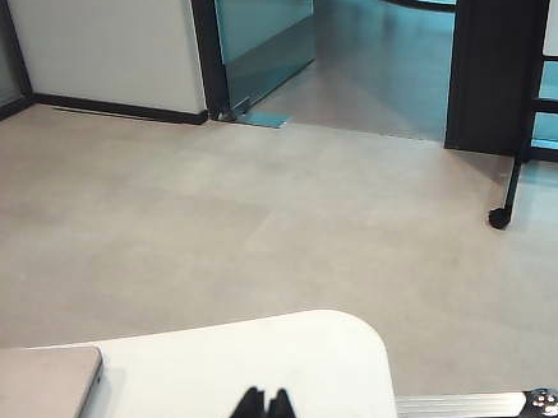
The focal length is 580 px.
Say the depth of the spot at pixel <434, 15>. (Unit: cm)
404 cm.
Tell me if the spot at pixel <102, 125> is beyond 400 cm from the camera. Answer yes or no.
No.
What distance separates the spot at pixel <419, 245> from the camera, in cm?
167 cm.
What is the true 3D distance from the spot at pixel <434, 15> to the spot at pixel <378, 91>, in cm?
161 cm.
Which is closest to the camera between the spot at pixel <378, 91> and the spot at pixel <132, 382>?
The spot at pixel <132, 382>.
Compute the depth of the spot at pixel <12, 19> in camera coordinates. (Unit: cm)
276 cm.
Quick one: depth of the spot at pixel <465, 13>, in cm?
192 cm.
How far is the spot at pixel <132, 382> away from the spot at pixel <465, 13>, in cm?
186 cm.
